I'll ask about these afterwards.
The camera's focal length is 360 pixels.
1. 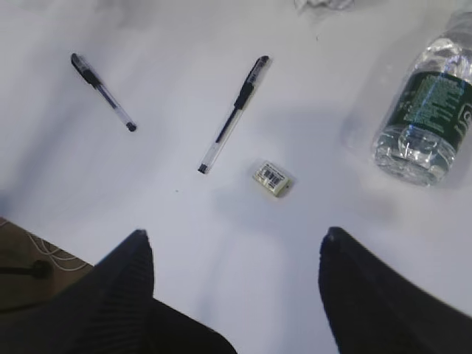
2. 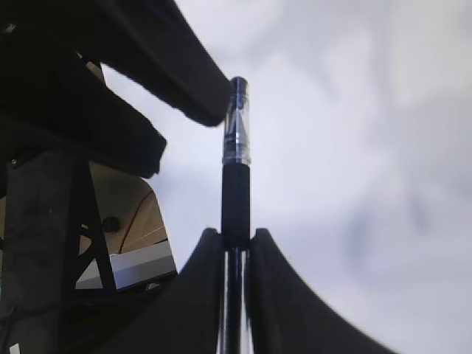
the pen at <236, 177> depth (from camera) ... 106 mm
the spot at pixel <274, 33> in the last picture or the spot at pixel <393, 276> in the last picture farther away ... the spot at pixel <274, 33> in the last picture
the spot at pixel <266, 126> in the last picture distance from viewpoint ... 355 mm
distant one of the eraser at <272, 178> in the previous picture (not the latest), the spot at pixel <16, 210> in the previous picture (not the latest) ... the spot at pixel <16, 210> in the previous picture (not the latest)
